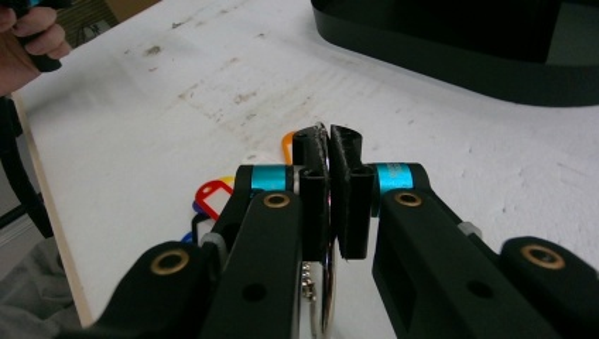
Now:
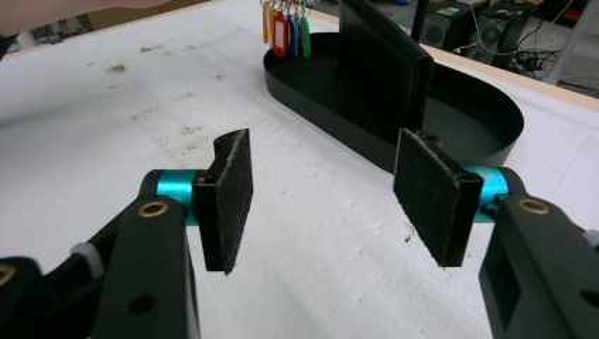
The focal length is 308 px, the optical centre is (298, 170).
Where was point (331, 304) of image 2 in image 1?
hidden
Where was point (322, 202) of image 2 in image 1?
[430, 153]
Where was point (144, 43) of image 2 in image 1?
[174, 19]
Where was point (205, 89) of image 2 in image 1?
[249, 51]
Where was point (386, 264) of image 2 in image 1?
[548, 221]
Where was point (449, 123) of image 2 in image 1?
[580, 23]
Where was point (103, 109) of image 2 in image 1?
[148, 94]
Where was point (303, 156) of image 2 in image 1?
[387, 101]
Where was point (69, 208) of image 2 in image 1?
[136, 203]
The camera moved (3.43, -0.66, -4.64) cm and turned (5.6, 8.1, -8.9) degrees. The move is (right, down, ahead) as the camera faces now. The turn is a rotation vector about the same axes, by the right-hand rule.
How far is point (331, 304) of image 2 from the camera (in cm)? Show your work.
Match in image 1: hidden, so can't triangulate
Estimated depth ≈ 18.7 cm
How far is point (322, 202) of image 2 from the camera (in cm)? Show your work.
Match in image 1: (430, 153)
Lens distortion: small
With the camera's turn undone = (430, 153) rotated by (-5.6, -8.1, 8.9) degrees = (380, 200)
Shift in x = 380 - 322 = 58 px
Pixels from centre = 380 - 298 = 82 px
Depth = (focal length · move right - pixels from centre · move ahead) / shift = (308 · 3.43 - 82 · (-4.64)) / 58 = (1056.44 - (-380.48)) / 58 = 1436.92 / 58 = 24.8 cm
